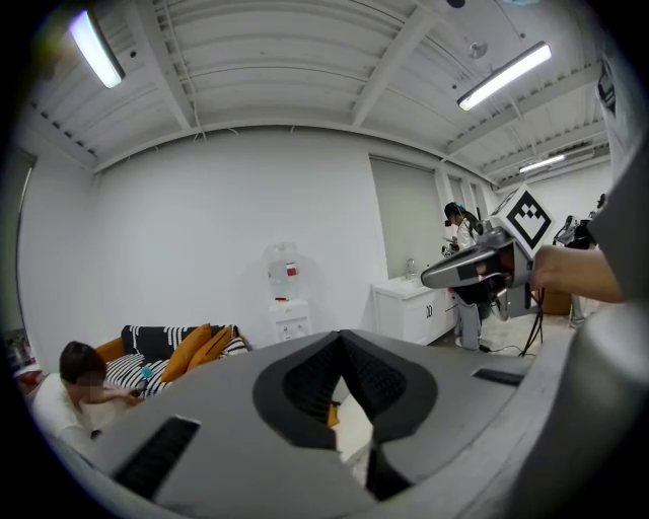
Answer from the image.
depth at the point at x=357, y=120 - 1.40 metres
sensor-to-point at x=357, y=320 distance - 1.56 metres
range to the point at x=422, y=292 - 1.24 metres
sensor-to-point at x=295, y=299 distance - 1.17 metres
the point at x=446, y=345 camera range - 1.34 metres
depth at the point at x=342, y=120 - 1.46 metres
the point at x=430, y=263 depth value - 2.14 metres
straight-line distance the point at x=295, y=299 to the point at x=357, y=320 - 0.77 metres
